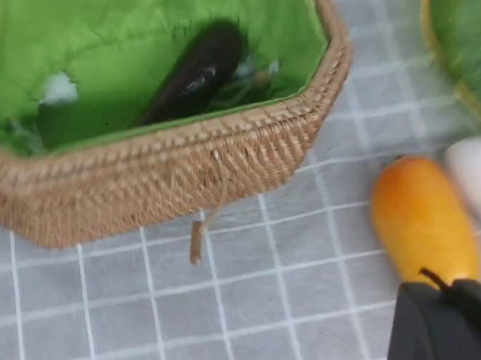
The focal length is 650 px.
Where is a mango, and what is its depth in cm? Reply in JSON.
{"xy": [422, 218], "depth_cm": 45.5}
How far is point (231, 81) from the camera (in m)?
0.500
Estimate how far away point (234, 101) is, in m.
0.494
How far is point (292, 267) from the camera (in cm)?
48.8
